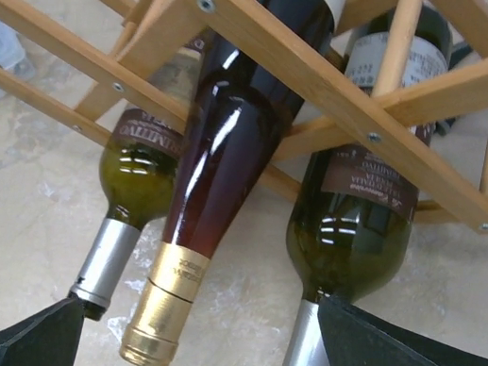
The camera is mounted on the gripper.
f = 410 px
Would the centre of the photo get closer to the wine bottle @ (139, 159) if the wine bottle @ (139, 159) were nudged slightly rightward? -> yes
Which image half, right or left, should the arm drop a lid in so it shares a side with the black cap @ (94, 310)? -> left
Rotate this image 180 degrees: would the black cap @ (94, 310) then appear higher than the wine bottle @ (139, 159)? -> yes
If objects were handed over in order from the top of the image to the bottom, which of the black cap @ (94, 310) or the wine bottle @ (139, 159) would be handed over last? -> the black cap
